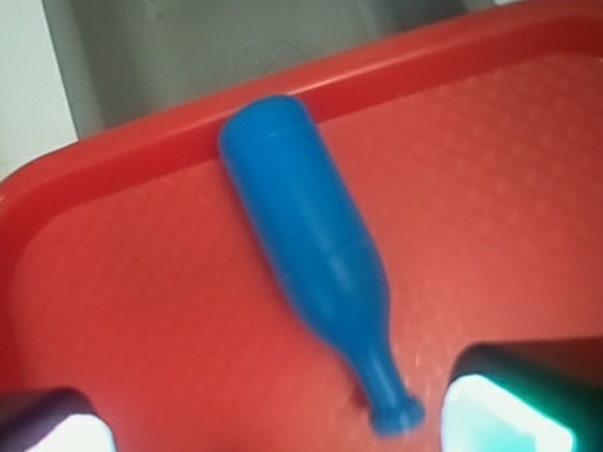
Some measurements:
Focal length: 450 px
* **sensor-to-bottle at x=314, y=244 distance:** 13.6 centimeters
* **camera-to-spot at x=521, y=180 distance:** 16.6 centimeters
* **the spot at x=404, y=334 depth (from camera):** 15.5 centimeters
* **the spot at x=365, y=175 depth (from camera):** 16.7 centimeters
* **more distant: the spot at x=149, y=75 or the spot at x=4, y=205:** the spot at x=149, y=75
